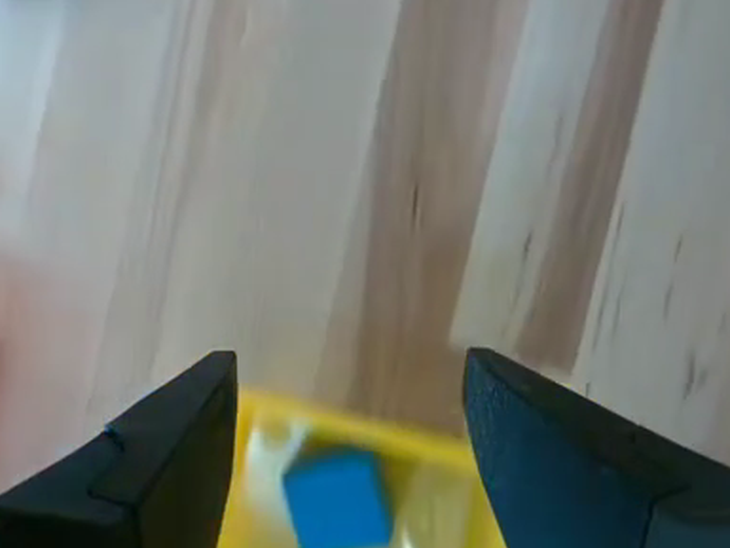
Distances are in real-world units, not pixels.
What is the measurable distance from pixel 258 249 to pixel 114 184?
66 mm

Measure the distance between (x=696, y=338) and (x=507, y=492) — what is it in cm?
16.0

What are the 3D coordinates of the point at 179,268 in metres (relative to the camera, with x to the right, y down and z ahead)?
(-0.074, -0.002, 0.237)

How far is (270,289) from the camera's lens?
23.4 centimetres

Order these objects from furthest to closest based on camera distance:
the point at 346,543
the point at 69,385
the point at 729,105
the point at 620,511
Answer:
the point at 69,385 > the point at 729,105 > the point at 346,543 > the point at 620,511

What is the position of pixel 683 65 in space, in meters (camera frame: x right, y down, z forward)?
(0.108, -0.072, 0.222)

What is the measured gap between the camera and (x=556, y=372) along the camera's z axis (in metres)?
0.23

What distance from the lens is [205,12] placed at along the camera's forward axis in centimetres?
23.6

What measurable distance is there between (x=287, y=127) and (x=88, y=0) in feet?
0.33

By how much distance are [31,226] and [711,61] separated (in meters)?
0.26

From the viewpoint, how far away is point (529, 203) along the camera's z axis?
0.742 feet

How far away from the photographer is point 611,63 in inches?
8.81

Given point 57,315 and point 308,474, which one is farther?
point 57,315

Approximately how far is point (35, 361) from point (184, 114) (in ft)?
0.39

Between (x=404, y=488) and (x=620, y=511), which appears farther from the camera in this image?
(x=404, y=488)

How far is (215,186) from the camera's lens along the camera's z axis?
0.24 metres

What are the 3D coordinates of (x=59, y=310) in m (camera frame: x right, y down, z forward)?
(-0.126, 0.015, 0.241)

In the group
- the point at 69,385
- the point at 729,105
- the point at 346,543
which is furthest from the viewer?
the point at 69,385

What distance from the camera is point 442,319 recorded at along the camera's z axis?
0.23 meters

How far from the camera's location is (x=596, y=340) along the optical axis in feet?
0.74

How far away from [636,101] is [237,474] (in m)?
0.20

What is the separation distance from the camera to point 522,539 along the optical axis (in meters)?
0.09

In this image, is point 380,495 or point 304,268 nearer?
point 380,495
